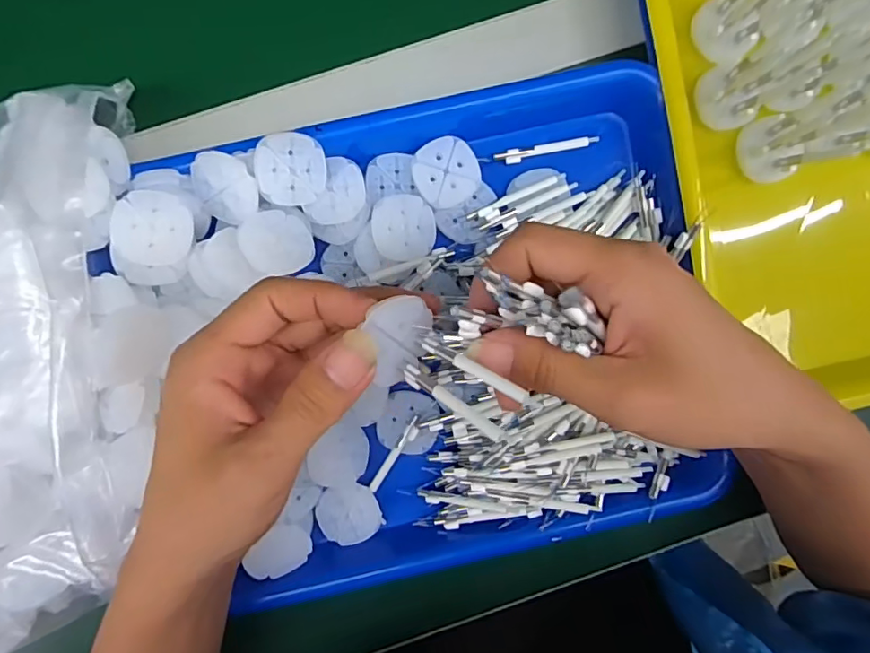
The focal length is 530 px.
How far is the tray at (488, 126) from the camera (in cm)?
28.7
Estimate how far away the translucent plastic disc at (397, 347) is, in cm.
20.5
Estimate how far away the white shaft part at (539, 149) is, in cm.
30.1
